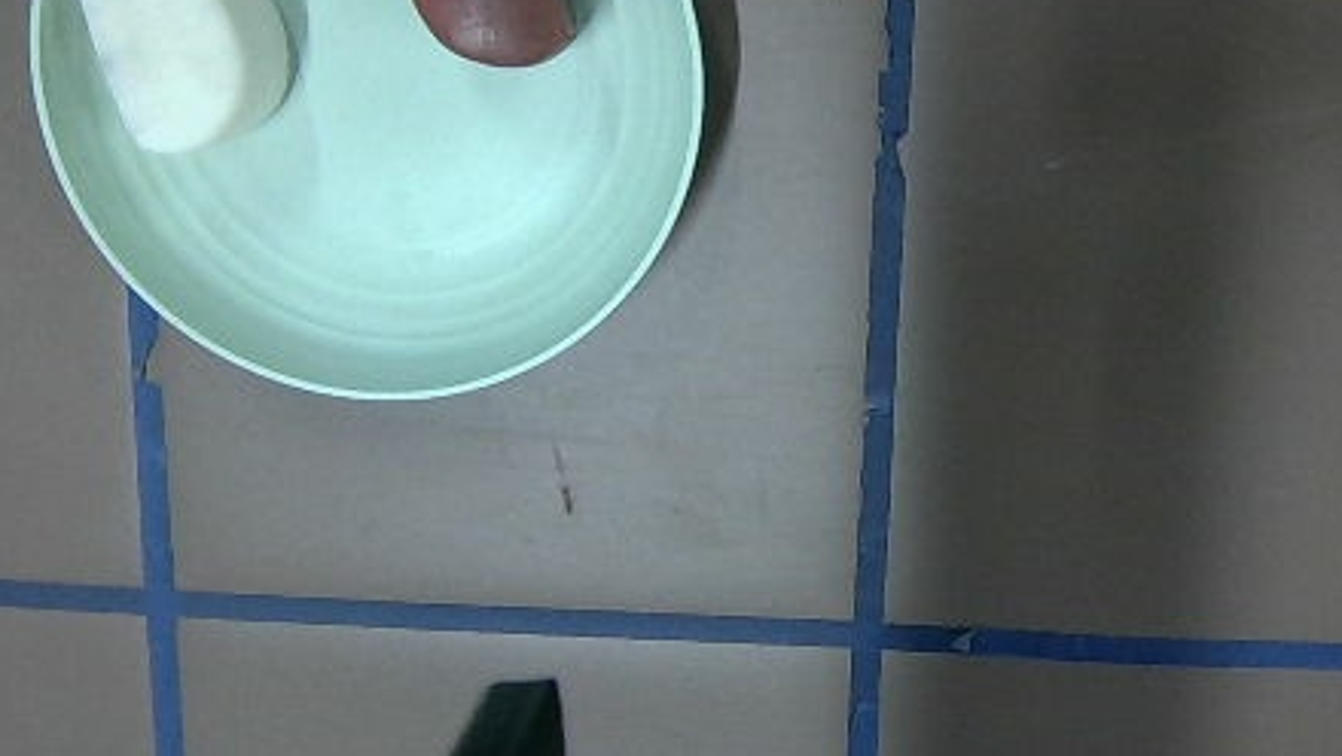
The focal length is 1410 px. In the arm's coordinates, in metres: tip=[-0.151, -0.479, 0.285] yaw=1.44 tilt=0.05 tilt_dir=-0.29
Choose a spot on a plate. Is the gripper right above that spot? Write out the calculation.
Plate: at (431, 217)
Going straight down, the gripper lands at: (929, 238)
Error right in the image ≈ -0.159 m
Error up in the image ≈ 0.010 m
Image right, in the arm's axes = (cos(yaw), sin(yaw)) = (cos(1.44), sin(1.44)) = (0.130, 0.991)
Image up, in the arm's axes = (-sin(yaw), cos(yaw)) = (-0.991, 0.130)
Move = error right × image right + error up × image up = -0.159 × (0.130, 0.991) + 0.010 × (-0.991, 0.130) = (-0.031, -0.156) m
New position = tip + move = (-0.151, -0.479) + (-0.031, -0.156) = (-0.182, -0.635) m
Length of the move = √((-0.031)² + (-0.156)²) = 0.159 m
Lined up (within 0.02 m)? 0.159 ≥ 0.02, so no
